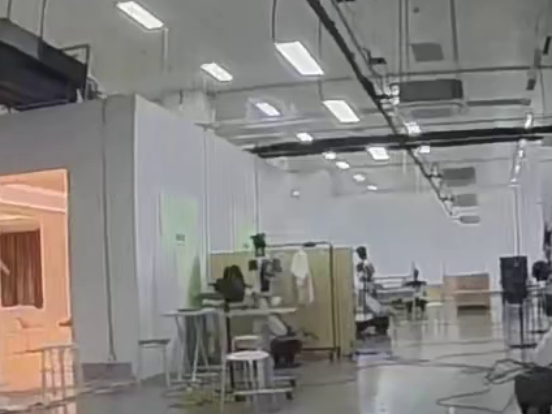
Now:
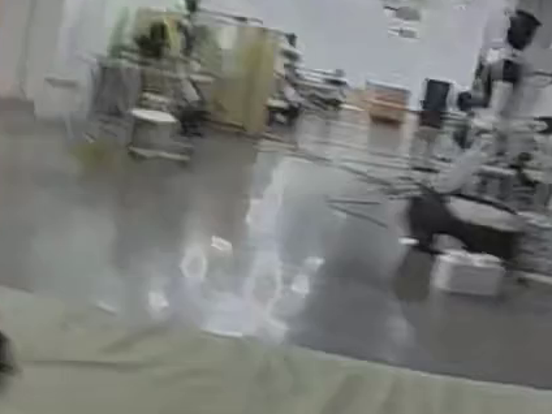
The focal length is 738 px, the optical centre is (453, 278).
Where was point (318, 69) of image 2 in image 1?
[394, 275]
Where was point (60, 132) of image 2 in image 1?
[161, 388]
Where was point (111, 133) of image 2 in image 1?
[210, 381]
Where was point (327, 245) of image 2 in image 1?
out of view
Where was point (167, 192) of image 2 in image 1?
out of view
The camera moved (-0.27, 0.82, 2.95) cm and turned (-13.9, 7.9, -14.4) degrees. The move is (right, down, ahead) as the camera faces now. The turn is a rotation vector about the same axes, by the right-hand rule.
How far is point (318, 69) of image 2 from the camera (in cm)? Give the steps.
In image 1: (394, 275)
Lens distortion: too large to triangulate
Depth by eye ≈ 699.8 cm
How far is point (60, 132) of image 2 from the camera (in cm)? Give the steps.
In image 1: (161, 388)
Lens distortion: too large to triangulate
Depth by eye ≈ 596.3 cm
